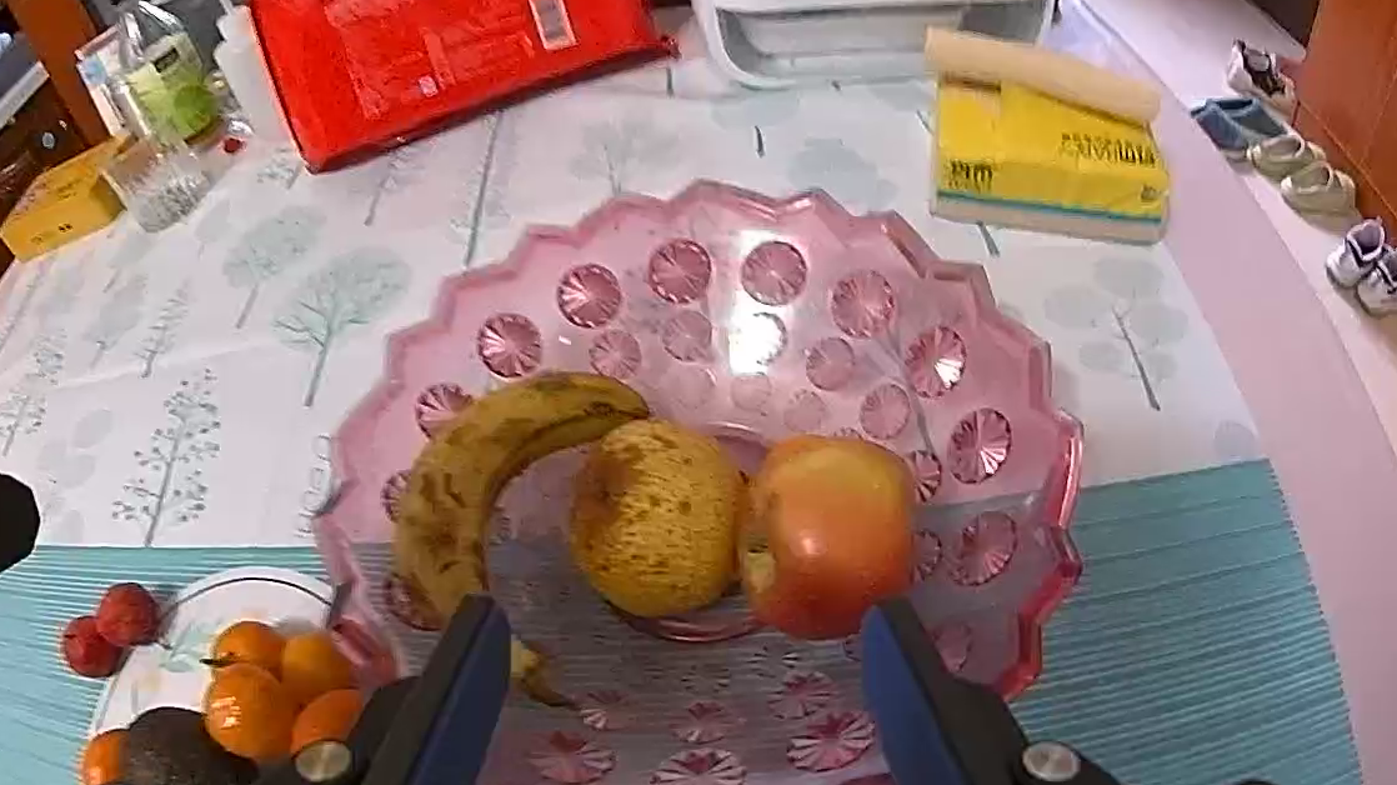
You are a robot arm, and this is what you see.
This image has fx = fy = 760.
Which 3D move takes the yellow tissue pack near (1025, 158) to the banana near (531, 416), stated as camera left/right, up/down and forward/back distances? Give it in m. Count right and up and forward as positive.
(-0.240, -0.135, -0.055)
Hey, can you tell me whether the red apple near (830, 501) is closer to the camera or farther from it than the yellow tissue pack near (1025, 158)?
closer
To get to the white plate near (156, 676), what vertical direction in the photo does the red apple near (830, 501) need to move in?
down
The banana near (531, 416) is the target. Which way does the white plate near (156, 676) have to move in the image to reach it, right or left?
right
